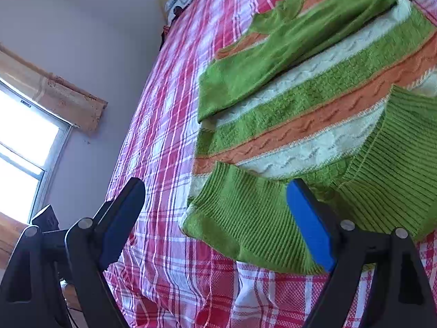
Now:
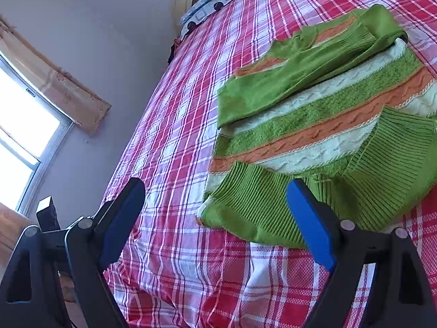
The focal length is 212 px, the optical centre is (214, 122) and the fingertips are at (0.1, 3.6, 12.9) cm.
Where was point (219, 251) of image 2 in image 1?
[206, 264]
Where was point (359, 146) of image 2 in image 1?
[362, 144]
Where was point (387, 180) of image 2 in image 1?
[399, 194]
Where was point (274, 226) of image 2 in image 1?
[257, 244]
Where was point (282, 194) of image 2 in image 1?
[267, 206]
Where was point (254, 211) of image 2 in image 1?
[236, 224]
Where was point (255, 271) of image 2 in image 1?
[243, 289]
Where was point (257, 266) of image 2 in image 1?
[245, 284]
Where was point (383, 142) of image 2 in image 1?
[394, 138]
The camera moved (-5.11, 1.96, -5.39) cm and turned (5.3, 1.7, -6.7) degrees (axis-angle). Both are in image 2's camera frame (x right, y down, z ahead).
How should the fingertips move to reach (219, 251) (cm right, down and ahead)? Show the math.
Match in image 1: (206, 264)
Lens distortion: too large to triangulate
Depth by eye ~ 28.7 cm
Right of the camera ~ 0.7 cm
Down from the camera ~ 20.3 cm
Offset = (right, down, depth) - fingertips = (0.7, 20.3, 28.7) - (0.1, 3.6, 12.9) = (0.6, 16.7, 15.8) cm
Is that point where the fingertips would close? no
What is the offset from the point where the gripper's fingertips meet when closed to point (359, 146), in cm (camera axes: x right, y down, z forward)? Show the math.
Match in image 1: (362, 144)
Lens distortion: significant, but it mostly cancels in the depth
With the camera's turn undone = (362, 144) rotated by (-5.3, -1.7, 6.7) degrees = (351, 180)
Shift in y = 180 - 146 = 34 px
Pixels from centre = 180 - 122 = 58 px
Depth = (focal length * move down - pixels from centre * move ahead) / shift = (212 * 1.96 - 58 * (-5.39)) / 34 = (415.52 - (-312.62)) / 34 = 728.14 / 34 = 21.4 cm
Right of the camera ~ 17.7 cm
Down from the camera ~ 3.0 cm
Offset = (right, down, depth) - fingertips = (17.7, 3.0, 21.4) - (0.1, 3.6, 12.9) = (17.6, -0.6, 8.5) cm
Is that point where the fingertips would close? no
